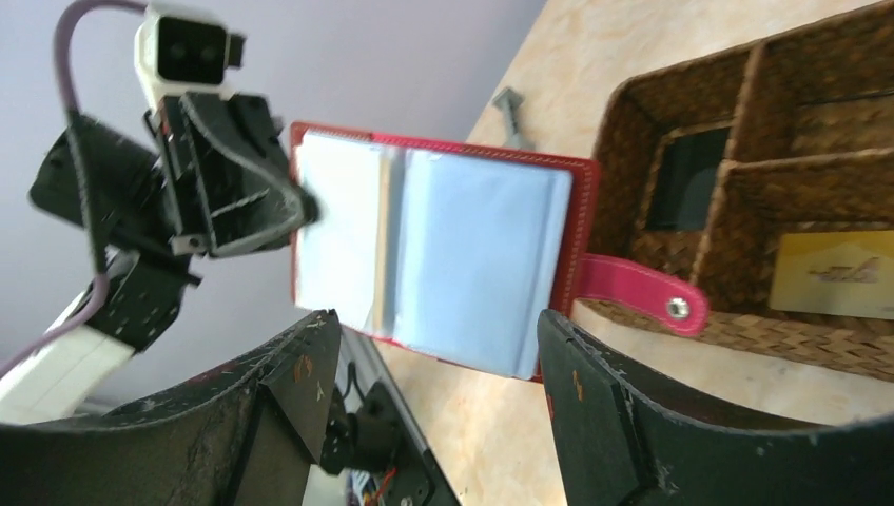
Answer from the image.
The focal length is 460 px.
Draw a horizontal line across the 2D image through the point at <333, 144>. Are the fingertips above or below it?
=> Below.
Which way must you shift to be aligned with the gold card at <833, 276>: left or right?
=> Right.
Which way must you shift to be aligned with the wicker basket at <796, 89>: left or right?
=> Right.
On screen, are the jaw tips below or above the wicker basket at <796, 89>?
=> Below.
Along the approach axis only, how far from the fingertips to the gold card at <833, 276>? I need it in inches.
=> Approximately 3.5 in.
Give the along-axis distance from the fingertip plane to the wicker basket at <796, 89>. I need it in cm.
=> Approximately 21.8 cm.
